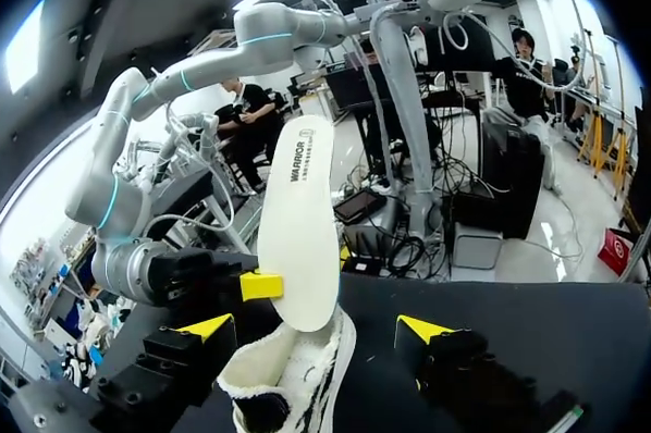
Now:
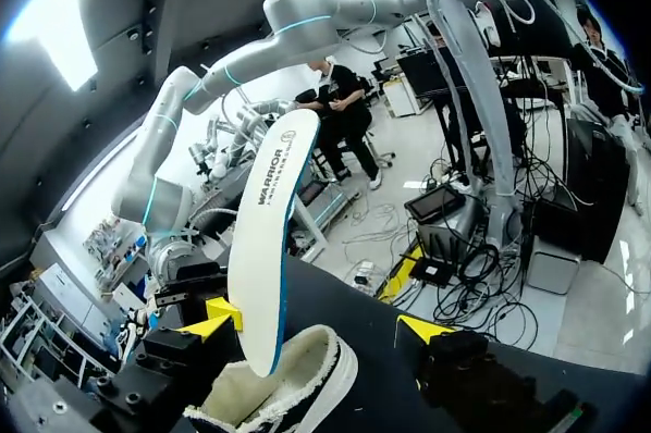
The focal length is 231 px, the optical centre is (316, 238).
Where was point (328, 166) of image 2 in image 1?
[244, 181]
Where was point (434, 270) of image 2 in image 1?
[364, 266]
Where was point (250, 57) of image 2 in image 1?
[210, 64]
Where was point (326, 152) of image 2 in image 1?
[242, 167]
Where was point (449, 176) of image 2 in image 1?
[369, 181]
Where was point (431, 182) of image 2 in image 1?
[348, 189]
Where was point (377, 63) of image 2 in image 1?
[293, 78]
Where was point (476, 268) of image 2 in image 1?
[403, 258]
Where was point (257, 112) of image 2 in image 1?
[185, 125]
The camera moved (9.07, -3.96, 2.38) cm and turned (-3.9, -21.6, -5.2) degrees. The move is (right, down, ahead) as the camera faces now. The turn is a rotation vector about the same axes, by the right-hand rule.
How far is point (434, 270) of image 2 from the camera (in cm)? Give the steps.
Match in image 1: (364, 266)
Lens distortion: too large to triangulate
Estimated depth ≈ 97.2 cm
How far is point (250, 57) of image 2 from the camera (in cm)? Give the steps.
Match in image 1: (210, 64)
Lens distortion: too large to triangulate
Estimated depth ≈ 37.7 cm
